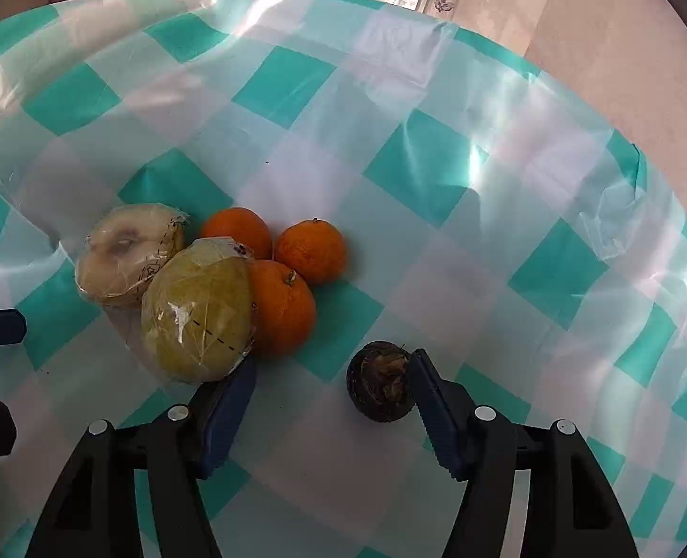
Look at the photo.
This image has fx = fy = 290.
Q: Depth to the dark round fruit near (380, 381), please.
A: Looks like 11.9 centimeters.
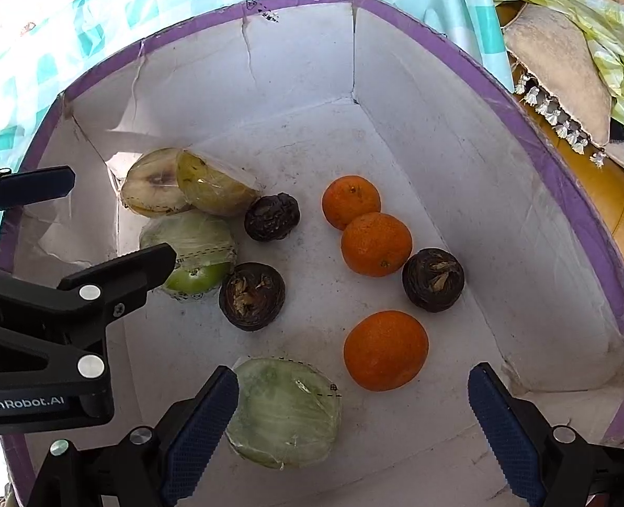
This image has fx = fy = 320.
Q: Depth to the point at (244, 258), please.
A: Looks like 21.6 centimeters.
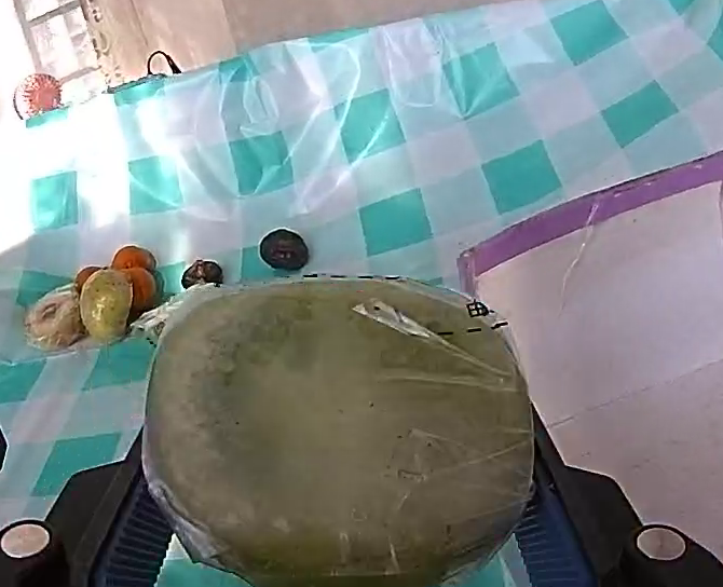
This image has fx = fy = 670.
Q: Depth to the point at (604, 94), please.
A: Looks like 51.7 centimeters.
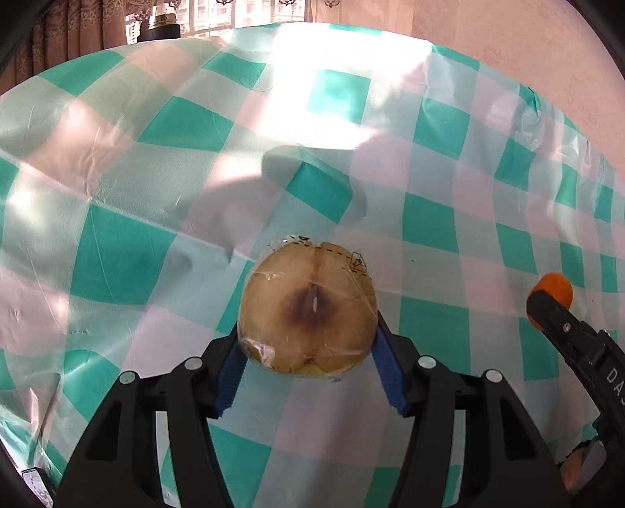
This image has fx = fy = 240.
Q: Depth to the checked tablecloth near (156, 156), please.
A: Looks like 10.4 centimeters.
